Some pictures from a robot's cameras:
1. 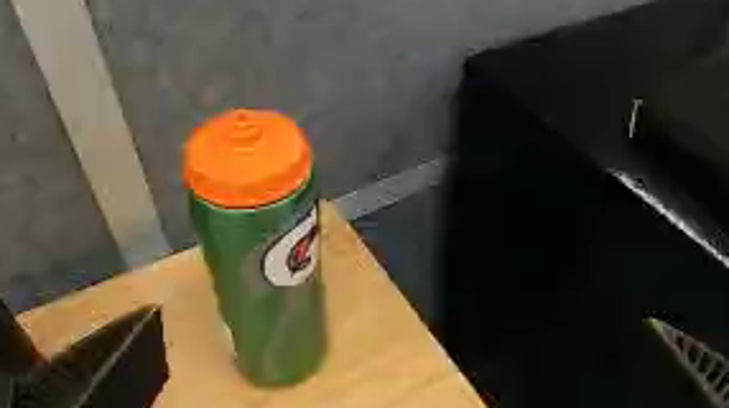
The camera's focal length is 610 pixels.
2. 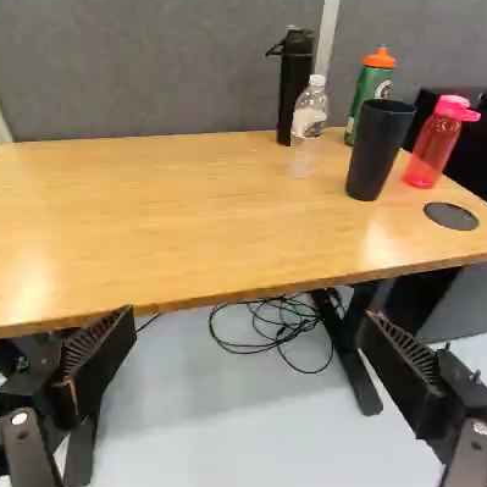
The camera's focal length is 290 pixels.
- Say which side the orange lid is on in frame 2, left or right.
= right
